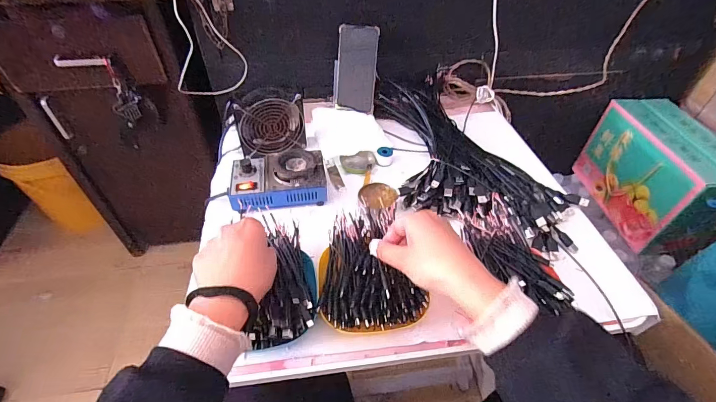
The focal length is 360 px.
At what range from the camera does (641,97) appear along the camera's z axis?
2.962 ft

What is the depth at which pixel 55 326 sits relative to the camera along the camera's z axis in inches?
39.26

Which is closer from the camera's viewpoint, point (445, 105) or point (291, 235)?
point (291, 235)

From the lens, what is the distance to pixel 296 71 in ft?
2.513

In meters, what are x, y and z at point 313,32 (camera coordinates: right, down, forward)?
(-0.091, -0.348, 0.746)

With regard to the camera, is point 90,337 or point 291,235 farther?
point 90,337

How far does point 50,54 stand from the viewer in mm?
667

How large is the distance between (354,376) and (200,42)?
0.819 meters

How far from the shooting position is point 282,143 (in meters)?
0.656

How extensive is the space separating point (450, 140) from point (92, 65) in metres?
0.681

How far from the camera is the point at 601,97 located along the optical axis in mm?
948

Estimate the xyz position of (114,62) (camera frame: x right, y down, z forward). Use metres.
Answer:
(-0.460, -0.263, 0.685)

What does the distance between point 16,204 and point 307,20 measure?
48.43 inches

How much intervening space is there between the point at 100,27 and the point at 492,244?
0.753 metres

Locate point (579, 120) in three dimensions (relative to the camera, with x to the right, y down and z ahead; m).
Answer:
(0.621, -0.226, 1.017)

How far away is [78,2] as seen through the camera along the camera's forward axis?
1.988ft

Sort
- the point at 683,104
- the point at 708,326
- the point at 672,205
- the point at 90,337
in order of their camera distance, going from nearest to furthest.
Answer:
the point at 708,326, the point at 672,205, the point at 683,104, the point at 90,337

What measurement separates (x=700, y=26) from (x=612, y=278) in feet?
2.286

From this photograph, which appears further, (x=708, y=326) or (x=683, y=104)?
(x=683, y=104)

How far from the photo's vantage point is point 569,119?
3.405 feet

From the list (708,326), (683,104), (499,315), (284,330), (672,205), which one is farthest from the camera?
(683,104)

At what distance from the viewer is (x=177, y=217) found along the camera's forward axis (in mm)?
1064

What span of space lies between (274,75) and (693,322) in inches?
36.97
